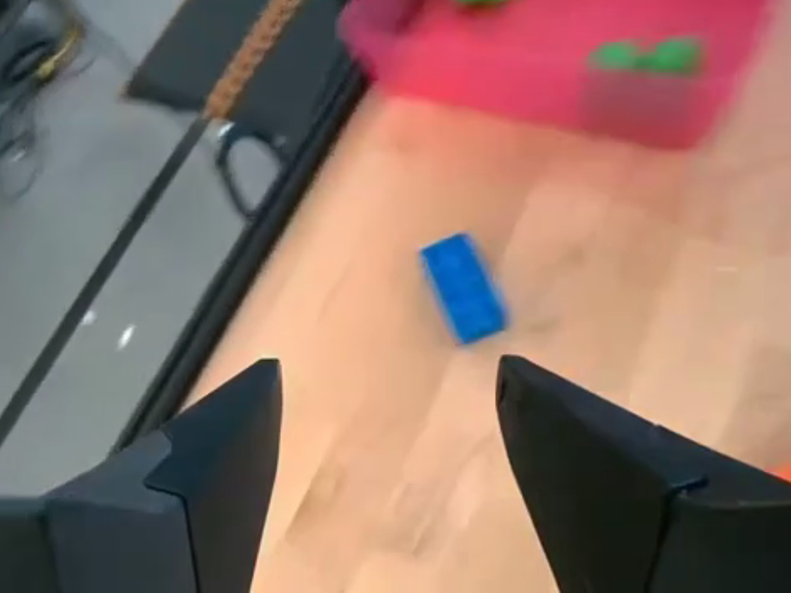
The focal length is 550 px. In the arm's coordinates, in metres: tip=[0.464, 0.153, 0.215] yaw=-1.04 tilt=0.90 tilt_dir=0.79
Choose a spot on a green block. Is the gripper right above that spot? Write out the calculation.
Green block: pixel (675, 57)
Going straight down, the gripper lands at: (484, 517)
Gap right in the picture ≈ 0.146 m
Gap up in the picture ≈ 0.238 m
Picture right, in the arm's axes = (cos(yaw), sin(yaw)) = (cos(-1.04), sin(-1.04)) = (0.506, -0.862)
Picture up, in the arm's axes = (-sin(yaw), cos(yaw)) = (0.862, 0.506)
Move = gap right * picture right + gap up * picture up = 0.146 * (0.506, -0.862) + 0.238 * (0.862, 0.506) = (0.279, -0.005) m
New position = tip + move = (0.464, 0.153) + (0.279, -0.005) = (0.743, 0.148) m
Distance to move = sqrt(0.279^2 + (-0.005)^2) = 0.279 m
Lined up (within 0.02 m)? 0.279 >= 0.02, so no
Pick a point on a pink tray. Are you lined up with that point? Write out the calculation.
Pink tray: pixel (496, 61)
Going straight down, the gripper lands at: (484, 517)
Gap right in the picture ≈ 0.047 m
Gap up in the picture ≈ 0.254 m
Picture right, in the arm's axes = (cos(yaw), sin(yaw)) = (cos(-1.04), sin(-1.04)) = (0.506, -0.862)
Picture up, in the arm's axes = (-sin(yaw), cos(yaw)) = (0.862, 0.506)
Move = gap right * picture right + gap up * picture up = 0.047 * (0.506, -0.862) + 0.254 * (0.862, 0.506) = (0.243, 0.088) m
New position = tip + move = (0.464, 0.153) + (0.243, 0.088) = (0.707, 0.241) m
Distance to move = sqrt(0.243^2 + 0.088^2) = 0.258 m
Lined up (within 0.02 m)? 0.258 >= 0.02, so no
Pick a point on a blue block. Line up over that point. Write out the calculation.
Blue block: pixel (471, 301)
Going straight down, the gripper lands at: (484, 517)
Gap right in the picture ≈ 0.009 m (as if seen from straight overhead; perspective puts the point's pixel left of the landing spot)
Gap up in the picture ≈ 0.116 m
Picture right, in the arm's axes = (cos(yaw), sin(yaw)) = (cos(-1.04), sin(-1.04)) = (0.506, -0.862)
Picture up, in the arm's axes = (-sin(yaw), cos(yaw)) = (0.862, 0.506)
Move = gap right * picture right + gap up * picture up = 0.009 * (0.506, -0.862) + 0.116 * (0.862, 0.506) = (0.105, 0.051) m
New position = tip + move = (0.464, 0.153) + (0.105, 0.051) = (0.569, 0.204) m
Distance to move = sqrt(0.105^2 + 0.051^2) = 0.117 m
Lined up to begin with (within 0.02 m)? 0.117 >= 0.02, so no
